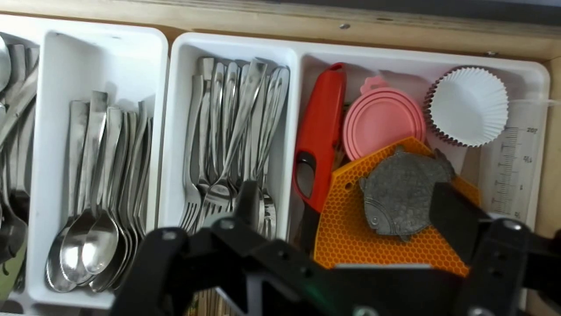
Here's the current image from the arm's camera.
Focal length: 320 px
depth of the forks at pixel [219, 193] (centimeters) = 33.9
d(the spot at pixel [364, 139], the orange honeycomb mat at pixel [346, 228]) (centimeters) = 9.2
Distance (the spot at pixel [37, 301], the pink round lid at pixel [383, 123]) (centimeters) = 39.2
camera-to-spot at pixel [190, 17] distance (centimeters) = 29.4
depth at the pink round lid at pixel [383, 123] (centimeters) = 33.2
